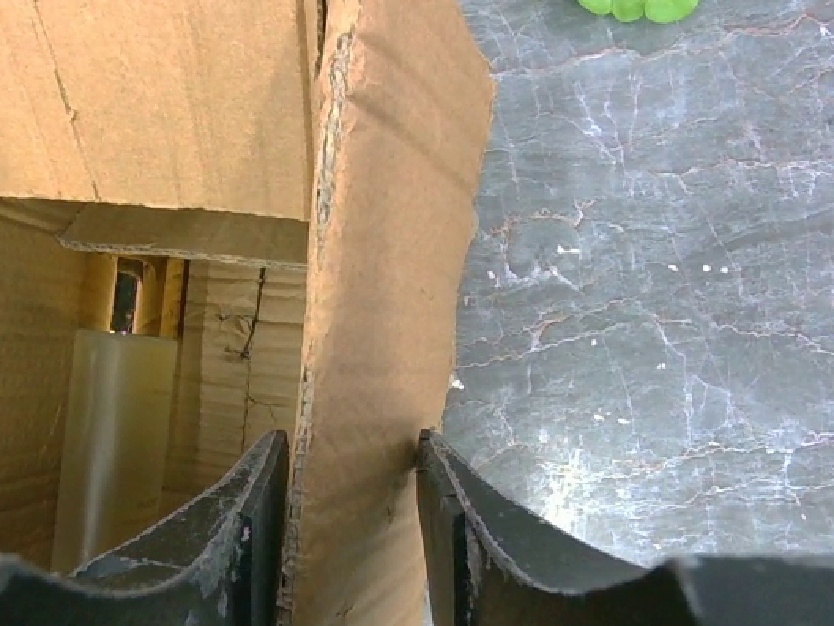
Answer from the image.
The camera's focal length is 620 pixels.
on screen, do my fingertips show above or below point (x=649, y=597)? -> Above
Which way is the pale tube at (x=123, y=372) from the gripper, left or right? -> Left
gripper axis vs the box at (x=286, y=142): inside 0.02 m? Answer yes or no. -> No
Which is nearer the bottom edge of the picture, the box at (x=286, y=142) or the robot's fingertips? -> The robot's fingertips
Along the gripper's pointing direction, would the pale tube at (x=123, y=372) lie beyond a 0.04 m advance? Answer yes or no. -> Yes
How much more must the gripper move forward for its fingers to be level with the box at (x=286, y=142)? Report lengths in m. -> 0.055 m
